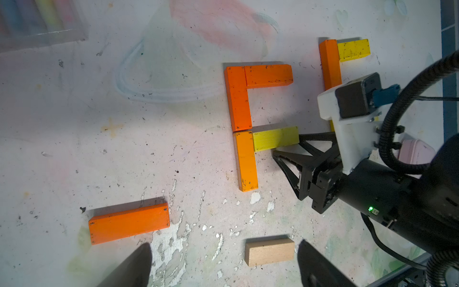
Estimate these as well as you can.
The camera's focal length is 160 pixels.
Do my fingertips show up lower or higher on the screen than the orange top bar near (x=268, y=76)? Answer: lower
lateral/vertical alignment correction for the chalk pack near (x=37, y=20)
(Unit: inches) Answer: left by 7.8; up by 5.1
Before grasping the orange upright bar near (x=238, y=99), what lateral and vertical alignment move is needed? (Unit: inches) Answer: right by 0.8; up by 1.8
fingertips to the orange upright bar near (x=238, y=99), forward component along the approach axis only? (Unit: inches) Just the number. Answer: 7.4
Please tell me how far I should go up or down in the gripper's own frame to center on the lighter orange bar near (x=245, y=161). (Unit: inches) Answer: down by 1.4
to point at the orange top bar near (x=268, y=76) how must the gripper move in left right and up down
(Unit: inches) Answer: right by 2.8; up by 3.0
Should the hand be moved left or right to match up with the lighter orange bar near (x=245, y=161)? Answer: right
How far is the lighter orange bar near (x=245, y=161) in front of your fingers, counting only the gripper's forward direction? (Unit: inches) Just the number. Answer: 6.1
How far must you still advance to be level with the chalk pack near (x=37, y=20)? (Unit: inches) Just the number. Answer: 6.0
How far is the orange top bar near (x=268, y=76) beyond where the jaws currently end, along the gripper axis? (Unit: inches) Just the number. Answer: 8.6
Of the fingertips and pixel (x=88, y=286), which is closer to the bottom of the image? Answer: pixel (x=88, y=286)
